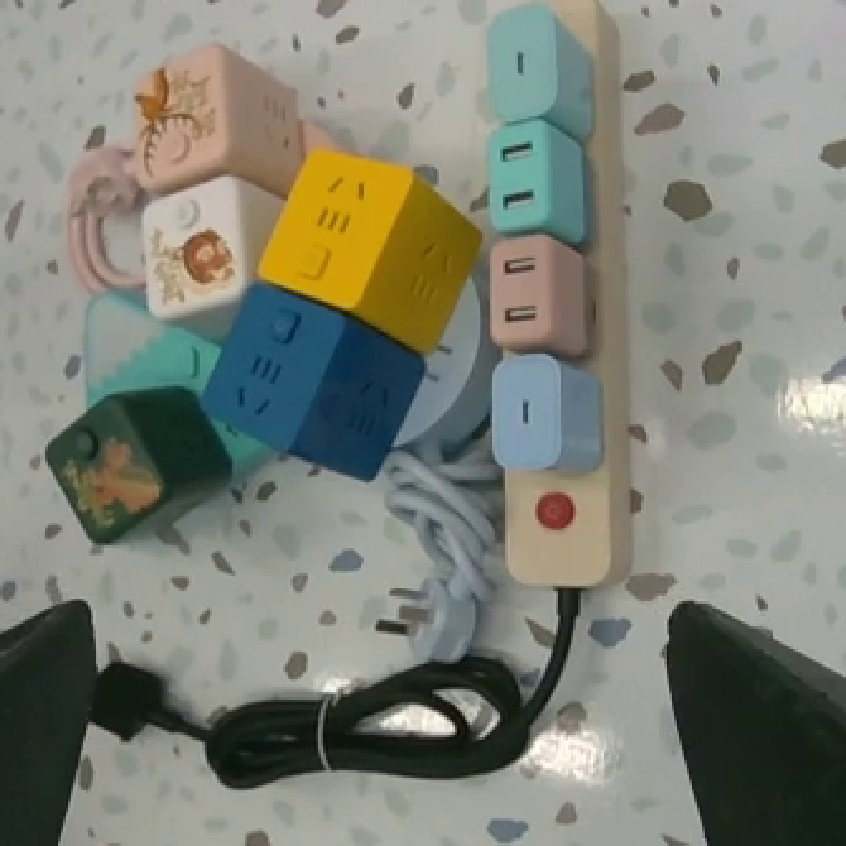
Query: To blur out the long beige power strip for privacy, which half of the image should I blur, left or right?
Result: right
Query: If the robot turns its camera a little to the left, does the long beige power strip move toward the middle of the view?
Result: no
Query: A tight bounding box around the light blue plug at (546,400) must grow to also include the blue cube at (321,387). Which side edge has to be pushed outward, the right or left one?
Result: left
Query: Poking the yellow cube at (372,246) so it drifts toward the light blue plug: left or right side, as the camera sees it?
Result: left
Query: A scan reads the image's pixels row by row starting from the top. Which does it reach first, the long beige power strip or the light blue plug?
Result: the light blue plug
